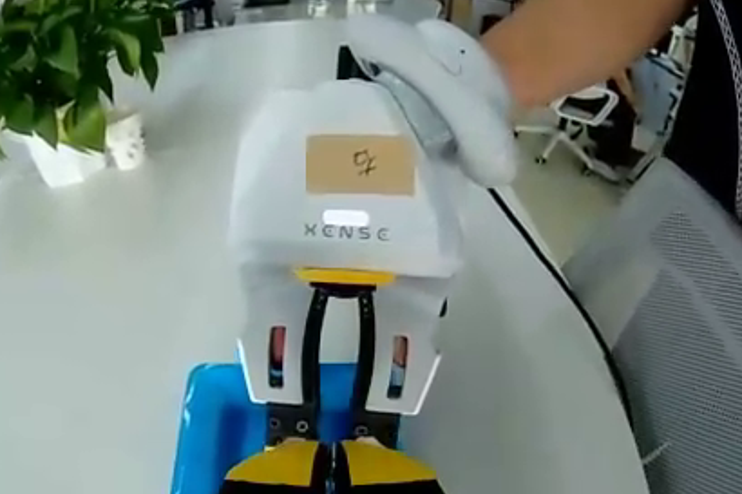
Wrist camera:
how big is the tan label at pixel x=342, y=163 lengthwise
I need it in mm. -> 26 mm
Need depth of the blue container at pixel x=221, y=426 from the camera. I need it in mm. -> 237 mm
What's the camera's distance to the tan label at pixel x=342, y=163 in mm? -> 89 mm
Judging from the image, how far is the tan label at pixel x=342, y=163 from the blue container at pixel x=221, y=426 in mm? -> 211 mm
